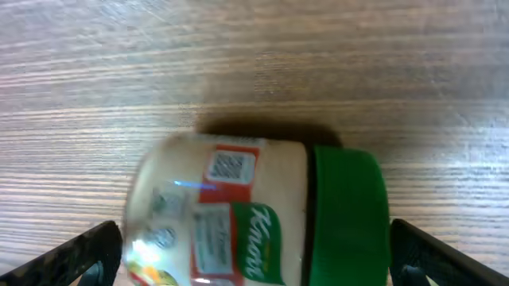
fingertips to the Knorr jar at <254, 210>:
2.1 cm.
